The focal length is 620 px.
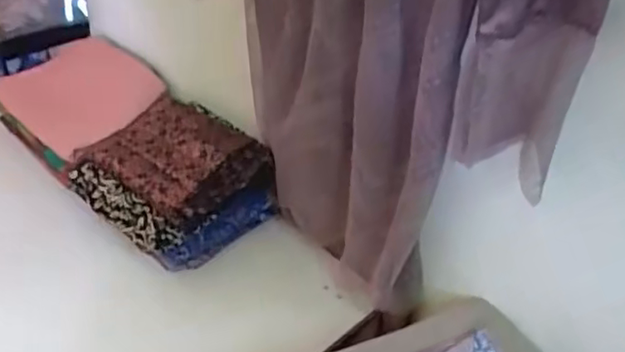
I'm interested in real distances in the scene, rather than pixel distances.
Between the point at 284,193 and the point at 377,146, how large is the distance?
12.48 inches

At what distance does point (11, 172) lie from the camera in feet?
3.492

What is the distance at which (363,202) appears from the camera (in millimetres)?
792

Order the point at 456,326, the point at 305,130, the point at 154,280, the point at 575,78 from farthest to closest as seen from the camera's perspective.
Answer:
the point at 154,280 > the point at 305,130 > the point at 456,326 > the point at 575,78

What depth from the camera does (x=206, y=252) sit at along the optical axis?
0.940 meters

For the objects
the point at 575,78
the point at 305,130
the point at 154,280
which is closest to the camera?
the point at 575,78

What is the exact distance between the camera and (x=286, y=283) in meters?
0.944

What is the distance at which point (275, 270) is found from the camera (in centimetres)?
95.8

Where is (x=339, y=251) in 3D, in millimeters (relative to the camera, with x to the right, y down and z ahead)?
(42, 116, 958)

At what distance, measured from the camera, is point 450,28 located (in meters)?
0.586

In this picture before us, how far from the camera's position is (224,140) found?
0.958 meters

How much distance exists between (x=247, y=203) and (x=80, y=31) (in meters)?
0.526

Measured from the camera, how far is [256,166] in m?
0.945

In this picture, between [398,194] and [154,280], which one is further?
[154,280]

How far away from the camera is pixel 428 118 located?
65.9cm

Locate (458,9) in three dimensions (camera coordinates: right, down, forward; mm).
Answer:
(135, -154, 571)

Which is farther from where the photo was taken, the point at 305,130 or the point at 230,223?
the point at 230,223

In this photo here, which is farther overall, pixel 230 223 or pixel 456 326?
pixel 230 223

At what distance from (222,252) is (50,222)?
29.0cm

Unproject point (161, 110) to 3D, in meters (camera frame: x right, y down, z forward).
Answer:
(-0.248, -0.109, 1.017)

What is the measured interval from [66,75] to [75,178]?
0.241m

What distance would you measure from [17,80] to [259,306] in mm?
648

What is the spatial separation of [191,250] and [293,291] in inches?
6.49
